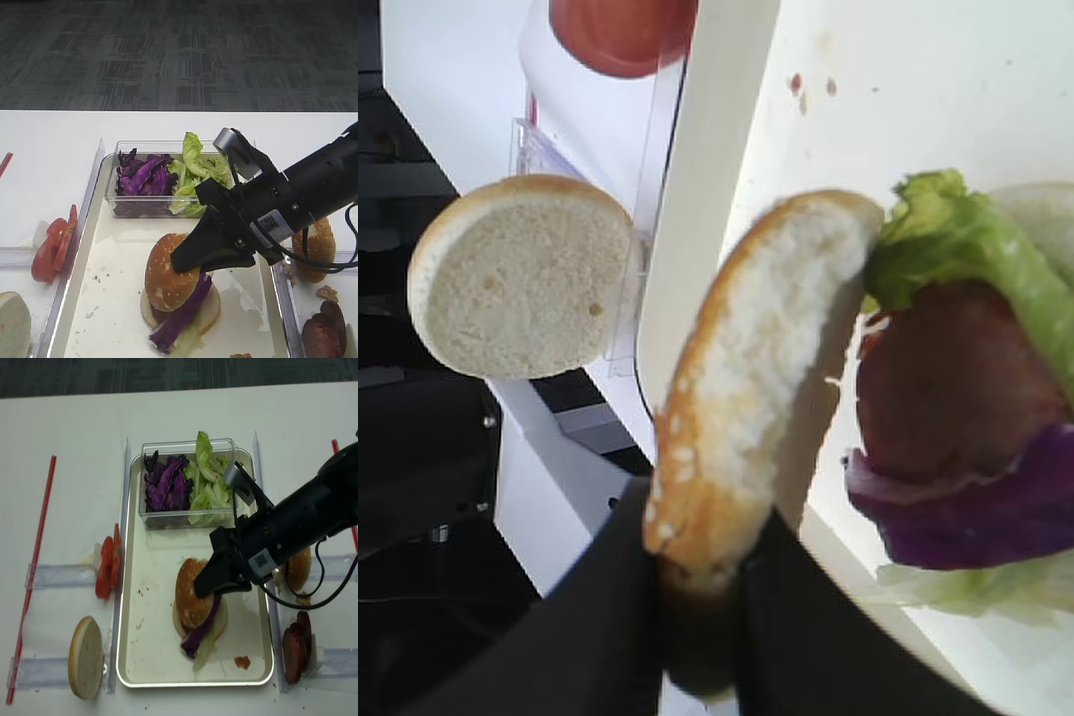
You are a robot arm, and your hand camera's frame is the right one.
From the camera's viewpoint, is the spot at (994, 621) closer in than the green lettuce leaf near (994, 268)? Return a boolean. false
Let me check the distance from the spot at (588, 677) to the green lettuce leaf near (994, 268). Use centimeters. Approximately 10.0 centimeters.
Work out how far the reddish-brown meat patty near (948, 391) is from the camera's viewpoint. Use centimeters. 16.0 centimeters or so.
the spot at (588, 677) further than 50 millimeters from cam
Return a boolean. true
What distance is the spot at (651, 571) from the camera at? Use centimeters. Depth: 9.1 centimeters.
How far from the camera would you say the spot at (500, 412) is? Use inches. Its depth is about 17.2 inches.
